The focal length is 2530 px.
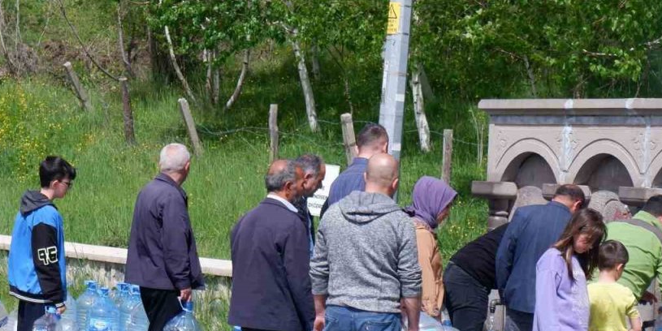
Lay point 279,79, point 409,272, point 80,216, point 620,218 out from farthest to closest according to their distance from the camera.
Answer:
point 279,79, point 80,216, point 620,218, point 409,272

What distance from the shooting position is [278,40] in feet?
154

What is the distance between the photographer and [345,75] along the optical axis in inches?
2156

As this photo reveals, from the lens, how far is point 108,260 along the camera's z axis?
2556 centimetres

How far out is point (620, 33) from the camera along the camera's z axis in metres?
35.4

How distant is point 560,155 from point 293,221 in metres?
5.37

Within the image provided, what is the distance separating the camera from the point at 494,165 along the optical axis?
2051 centimetres

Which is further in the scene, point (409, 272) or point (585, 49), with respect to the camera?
point (585, 49)

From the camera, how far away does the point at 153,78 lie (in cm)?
5951

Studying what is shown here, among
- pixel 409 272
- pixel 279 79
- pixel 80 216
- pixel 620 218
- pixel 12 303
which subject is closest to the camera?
pixel 409 272

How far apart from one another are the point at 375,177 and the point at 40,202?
420cm

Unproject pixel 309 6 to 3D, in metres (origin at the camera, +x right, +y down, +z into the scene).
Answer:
(-0.36, -2.76, 43.75)

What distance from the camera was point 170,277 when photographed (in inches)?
677

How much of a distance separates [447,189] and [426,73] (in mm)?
34809

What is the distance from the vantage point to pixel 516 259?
16100 mm

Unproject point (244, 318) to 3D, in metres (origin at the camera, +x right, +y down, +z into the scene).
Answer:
(-0.49, 0.86, 14.13)

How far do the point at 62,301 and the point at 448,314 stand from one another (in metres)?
2.94

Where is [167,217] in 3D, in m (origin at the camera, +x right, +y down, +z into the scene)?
(-1.10, 0.35, 17.05)

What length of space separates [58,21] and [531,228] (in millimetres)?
55197

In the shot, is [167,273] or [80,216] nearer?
[167,273]

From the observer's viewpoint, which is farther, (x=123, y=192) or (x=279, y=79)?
(x=279, y=79)

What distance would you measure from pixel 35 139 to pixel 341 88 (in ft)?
26.4

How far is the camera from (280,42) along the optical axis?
4709 centimetres
